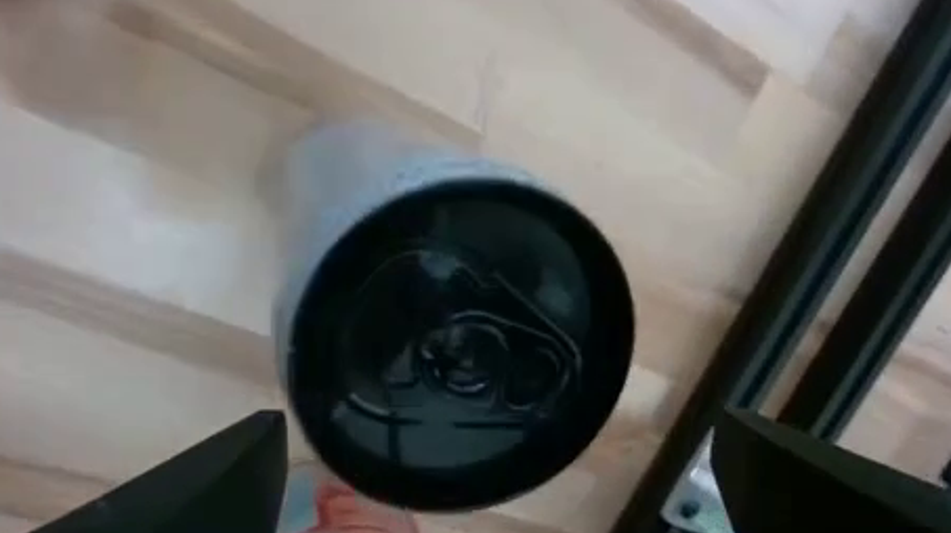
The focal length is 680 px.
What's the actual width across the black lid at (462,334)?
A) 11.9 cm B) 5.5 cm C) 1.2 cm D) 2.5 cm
B) 5.5 cm
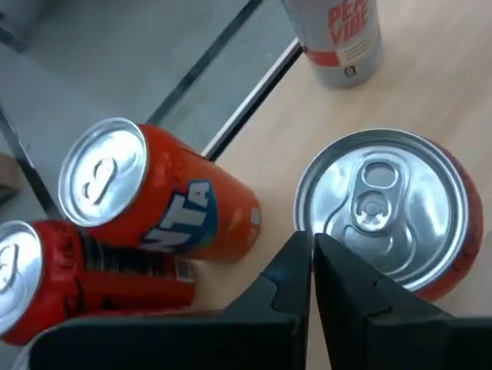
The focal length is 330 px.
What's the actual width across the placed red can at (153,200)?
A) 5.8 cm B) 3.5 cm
A) 5.8 cm
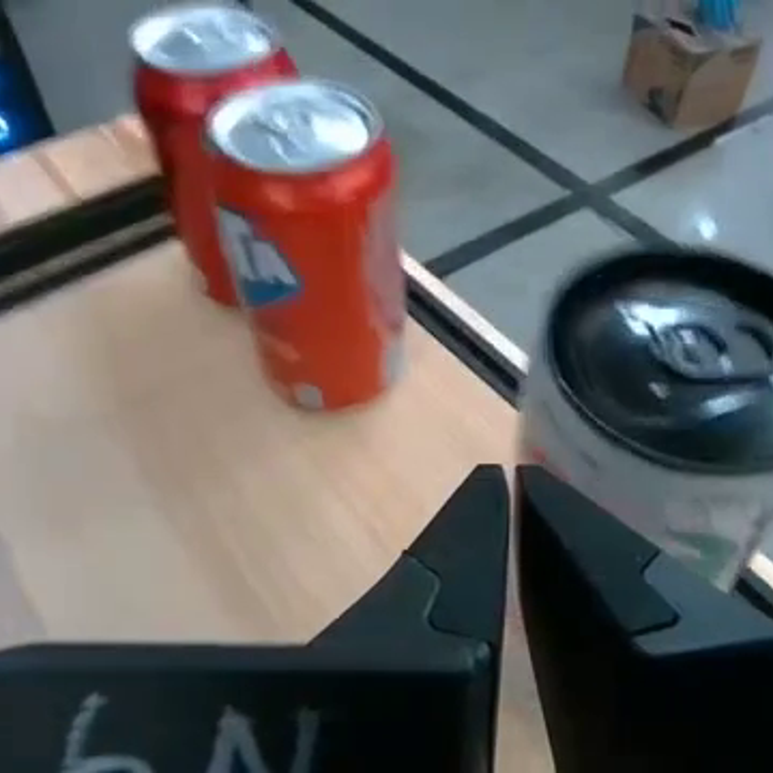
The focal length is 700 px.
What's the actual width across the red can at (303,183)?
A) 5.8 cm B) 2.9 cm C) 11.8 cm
A) 5.8 cm
